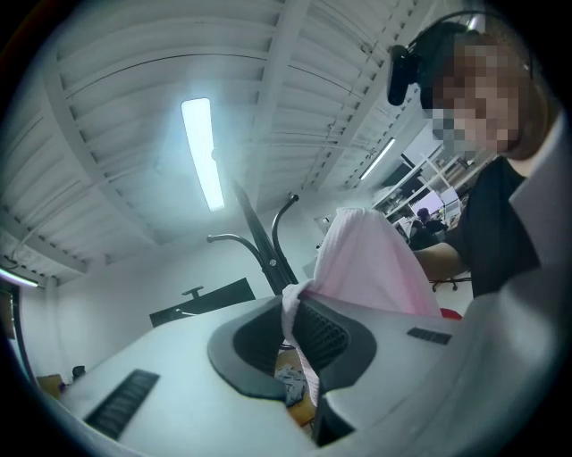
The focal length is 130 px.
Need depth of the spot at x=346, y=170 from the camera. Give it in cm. roughly 289.2 cm
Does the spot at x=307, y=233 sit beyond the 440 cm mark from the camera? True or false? false
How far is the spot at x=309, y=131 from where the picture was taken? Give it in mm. roughly 1572 mm
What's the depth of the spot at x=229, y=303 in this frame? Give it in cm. roughly 128.2 cm
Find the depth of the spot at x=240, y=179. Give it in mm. roughly 1785 mm
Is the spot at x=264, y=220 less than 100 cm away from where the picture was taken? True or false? false
